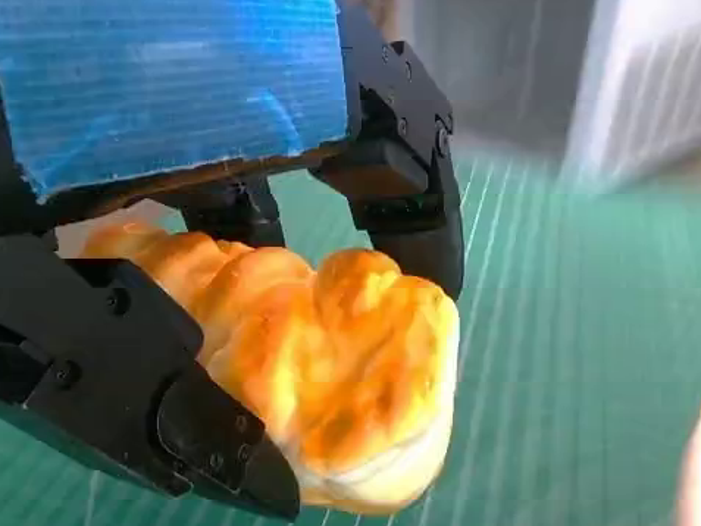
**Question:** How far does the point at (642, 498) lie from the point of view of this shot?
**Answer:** 18.8 cm

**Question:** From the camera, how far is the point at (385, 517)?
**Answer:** 18.5 cm

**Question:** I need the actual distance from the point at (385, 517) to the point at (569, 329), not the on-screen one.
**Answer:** 11.8 cm

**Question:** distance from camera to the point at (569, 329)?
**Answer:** 25.0 cm

